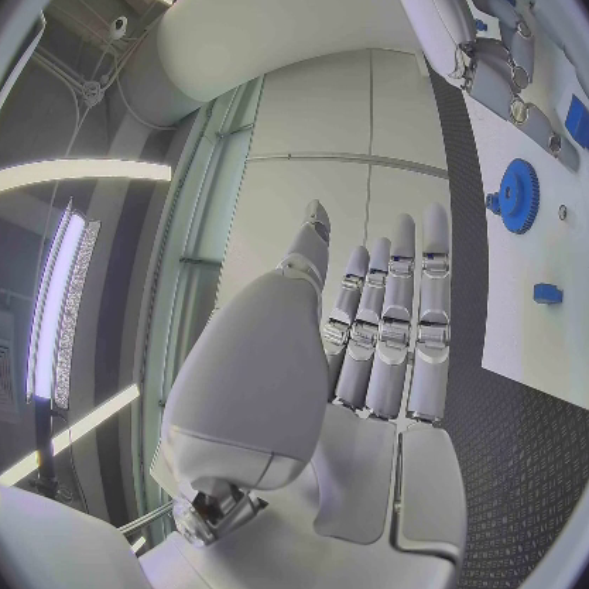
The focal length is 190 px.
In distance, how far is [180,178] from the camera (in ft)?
5.273

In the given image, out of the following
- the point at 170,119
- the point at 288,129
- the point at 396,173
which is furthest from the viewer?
the point at 170,119

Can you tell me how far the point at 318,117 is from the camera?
1.044 m

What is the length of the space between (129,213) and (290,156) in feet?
6.293

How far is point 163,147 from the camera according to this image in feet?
5.414

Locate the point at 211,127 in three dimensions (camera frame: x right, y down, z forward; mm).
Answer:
(-907, -1443, 1674)

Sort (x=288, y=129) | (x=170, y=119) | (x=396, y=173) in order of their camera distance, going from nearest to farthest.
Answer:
(x=396, y=173)
(x=288, y=129)
(x=170, y=119)

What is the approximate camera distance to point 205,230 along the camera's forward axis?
1724 millimetres

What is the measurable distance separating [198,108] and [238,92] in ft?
1.702

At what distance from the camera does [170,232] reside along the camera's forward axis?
1.663 m

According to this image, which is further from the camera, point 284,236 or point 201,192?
point 201,192

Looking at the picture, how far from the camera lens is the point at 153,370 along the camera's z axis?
1736mm

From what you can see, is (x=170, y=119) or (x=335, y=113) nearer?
(x=335, y=113)

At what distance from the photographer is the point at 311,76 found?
1.069 m

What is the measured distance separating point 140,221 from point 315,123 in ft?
6.680

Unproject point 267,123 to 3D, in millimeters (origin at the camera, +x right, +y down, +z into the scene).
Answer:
(-193, -973, 1158)

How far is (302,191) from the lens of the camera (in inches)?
41.75

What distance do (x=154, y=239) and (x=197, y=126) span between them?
1024 millimetres

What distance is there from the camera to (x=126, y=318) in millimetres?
1679

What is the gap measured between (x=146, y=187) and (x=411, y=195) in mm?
2574

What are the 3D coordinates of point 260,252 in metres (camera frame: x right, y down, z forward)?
(-0.202, -0.201, 1.124)

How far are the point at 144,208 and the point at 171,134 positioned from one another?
757mm

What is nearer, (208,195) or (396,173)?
(396,173)
